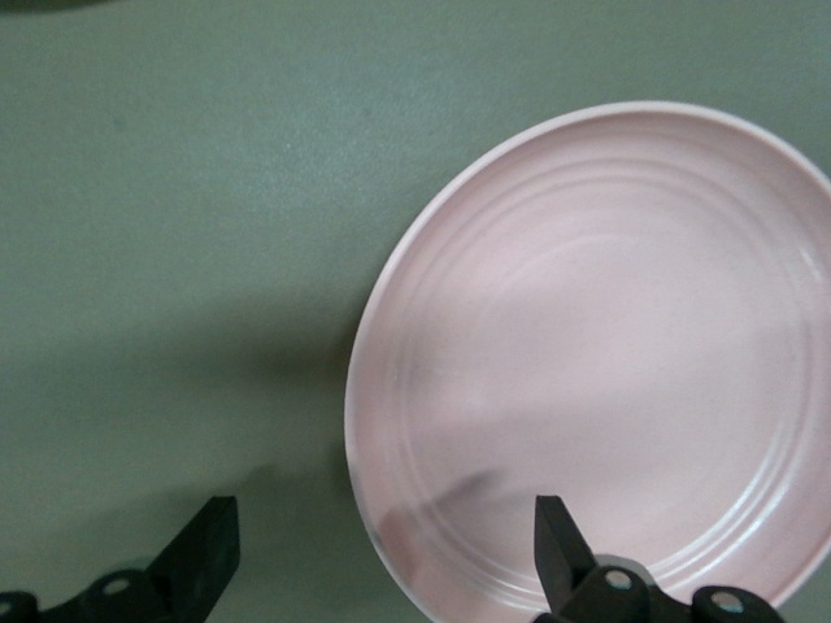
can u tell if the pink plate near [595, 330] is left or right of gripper right
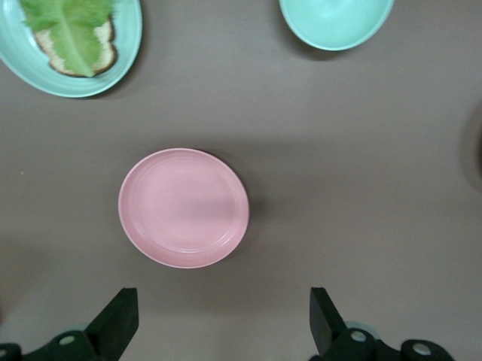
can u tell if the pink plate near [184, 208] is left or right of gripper left
